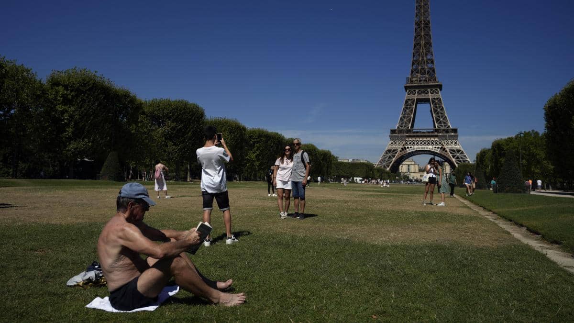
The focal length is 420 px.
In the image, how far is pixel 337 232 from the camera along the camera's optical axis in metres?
9.12

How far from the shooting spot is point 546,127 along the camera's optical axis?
42688mm

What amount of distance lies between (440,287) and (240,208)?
36.1 ft

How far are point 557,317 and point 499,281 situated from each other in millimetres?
1241

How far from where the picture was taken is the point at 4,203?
49.6ft

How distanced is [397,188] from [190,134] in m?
27.4

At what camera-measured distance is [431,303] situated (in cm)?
412

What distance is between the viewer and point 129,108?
1864 inches

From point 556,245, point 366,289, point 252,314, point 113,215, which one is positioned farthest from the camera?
point 113,215

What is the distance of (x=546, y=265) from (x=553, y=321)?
2.67m

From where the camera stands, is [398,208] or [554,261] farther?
[398,208]

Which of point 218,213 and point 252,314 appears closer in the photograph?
point 252,314

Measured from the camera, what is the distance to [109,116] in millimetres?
43281

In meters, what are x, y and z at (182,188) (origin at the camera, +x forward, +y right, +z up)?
(34.06, -8.53, -2.23)

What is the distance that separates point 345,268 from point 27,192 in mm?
22879

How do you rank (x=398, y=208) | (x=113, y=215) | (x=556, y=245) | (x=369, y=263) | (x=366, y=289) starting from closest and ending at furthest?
(x=366, y=289), (x=369, y=263), (x=556, y=245), (x=113, y=215), (x=398, y=208)

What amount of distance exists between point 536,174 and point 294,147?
62764 millimetres

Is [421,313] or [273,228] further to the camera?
[273,228]

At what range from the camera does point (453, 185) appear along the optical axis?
30188 millimetres

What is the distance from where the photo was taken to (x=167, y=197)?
2073cm

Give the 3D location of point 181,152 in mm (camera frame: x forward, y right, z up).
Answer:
(50344, -12725, 1096)

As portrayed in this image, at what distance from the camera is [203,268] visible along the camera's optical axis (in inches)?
218

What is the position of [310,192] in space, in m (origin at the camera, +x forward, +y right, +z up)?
(32.03, 1.82, -2.39)
